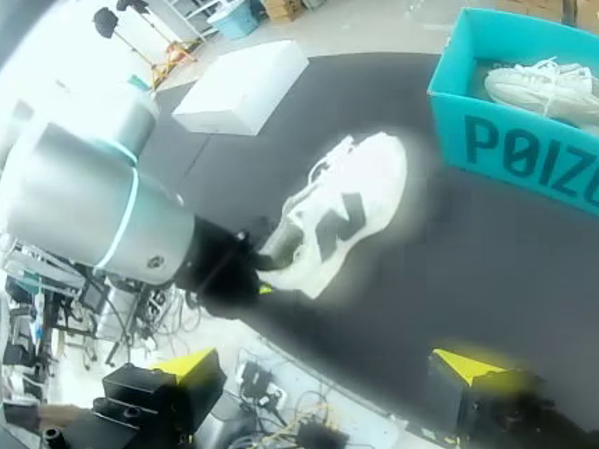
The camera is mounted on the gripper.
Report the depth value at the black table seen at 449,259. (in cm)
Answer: ~38.0cm
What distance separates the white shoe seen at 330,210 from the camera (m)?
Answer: ~0.376m
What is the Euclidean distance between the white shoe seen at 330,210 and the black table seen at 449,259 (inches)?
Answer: ~7.4in
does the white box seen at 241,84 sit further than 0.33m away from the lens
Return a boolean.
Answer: true
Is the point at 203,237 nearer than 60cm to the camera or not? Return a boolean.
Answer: true
